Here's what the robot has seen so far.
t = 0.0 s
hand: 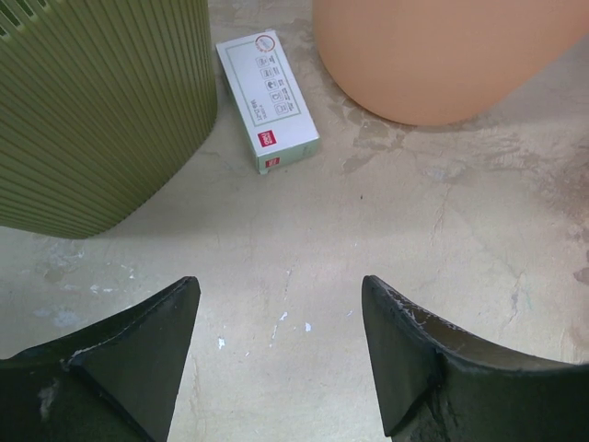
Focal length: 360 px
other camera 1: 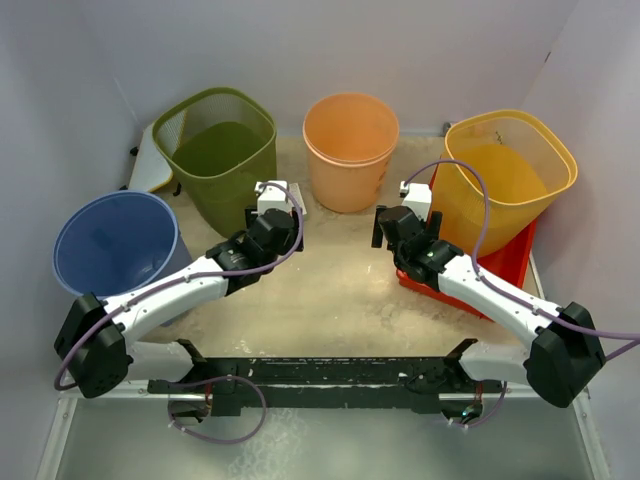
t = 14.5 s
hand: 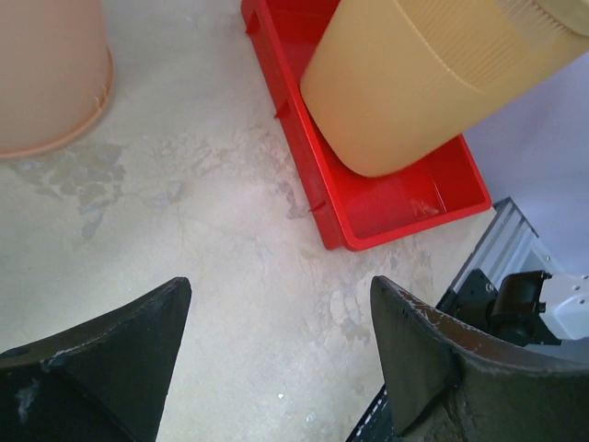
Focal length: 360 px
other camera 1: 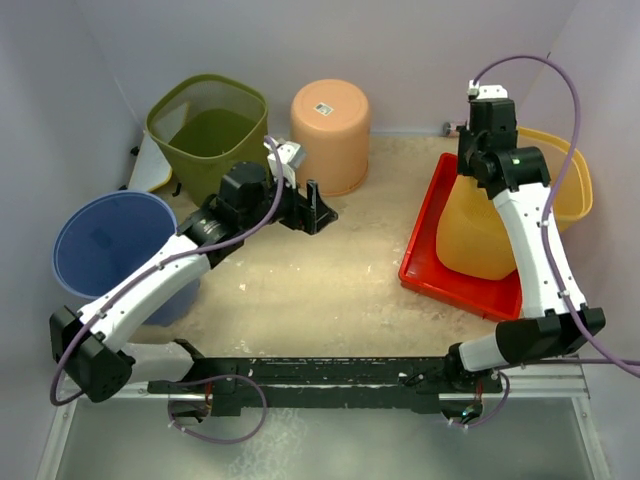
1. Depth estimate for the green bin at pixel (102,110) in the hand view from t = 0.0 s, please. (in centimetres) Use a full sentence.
The green bin at pixel (102,110) in the hand view from t = 0.0 s sits 20.1 centimeters from the camera.
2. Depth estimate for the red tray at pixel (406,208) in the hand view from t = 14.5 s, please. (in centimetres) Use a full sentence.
The distance from the camera to the red tray at pixel (406,208) in the hand view from t = 14.5 s is 57.4 centimeters.
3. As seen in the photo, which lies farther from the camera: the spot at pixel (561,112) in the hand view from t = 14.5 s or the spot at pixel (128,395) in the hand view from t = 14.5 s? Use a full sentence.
When the spot at pixel (561,112) in the hand view from t = 14.5 s and the spot at pixel (128,395) in the hand view from t = 14.5 s are compared by camera distance, the farther is the spot at pixel (561,112) in the hand view from t = 14.5 s.
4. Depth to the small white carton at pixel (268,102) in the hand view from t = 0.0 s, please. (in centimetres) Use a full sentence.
The distance between the camera and the small white carton at pixel (268,102) in the hand view from t = 0.0 s comes out to 29.8 centimeters.
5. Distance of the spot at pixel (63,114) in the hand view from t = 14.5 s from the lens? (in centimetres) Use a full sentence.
The spot at pixel (63,114) in the hand view from t = 14.5 s has a depth from the camera of 35.3 centimeters.
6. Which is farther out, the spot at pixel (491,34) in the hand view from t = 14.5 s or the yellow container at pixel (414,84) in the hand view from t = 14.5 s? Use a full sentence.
Comparing the spot at pixel (491,34) in the hand view from t = 14.5 s with the yellow container at pixel (414,84) in the hand view from t = 14.5 s, the object at greater depth is the yellow container at pixel (414,84) in the hand view from t = 14.5 s.
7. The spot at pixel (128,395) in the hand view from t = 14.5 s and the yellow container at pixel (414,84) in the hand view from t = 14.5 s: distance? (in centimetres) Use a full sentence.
The estimated distance from the yellow container at pixel (414,84) in the hand view from t = 14.5 s to the spot at pixel (128,395) in the hand view from t = 14.5 s is 38.1 centimeters.
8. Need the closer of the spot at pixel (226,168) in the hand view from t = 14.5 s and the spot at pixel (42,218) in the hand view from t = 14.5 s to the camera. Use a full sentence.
Measured from the camera, the closer of the spot at pixel (226,168) in the hand view from t = 14.5 s and the spot at pixel (42,218) in the hand view from t = 14.5 s is the spot at pixel (42,218) in the hand view from t = 14.5 s.
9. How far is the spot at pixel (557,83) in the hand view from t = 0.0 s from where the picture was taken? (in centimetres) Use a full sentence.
The spot at pixel (557,83) in the hand view from t = 0.0 s is at a depth of 37.3 centimeters.
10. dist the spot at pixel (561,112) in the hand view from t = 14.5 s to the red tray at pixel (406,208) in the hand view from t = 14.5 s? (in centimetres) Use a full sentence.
The Euclidean distance from the spot at pixel (561,112) in the hand view from t = 14.5 s to the red tray at pixel (406,208) in the hand view from t = 14.5 s measures 28.4 centimeters.
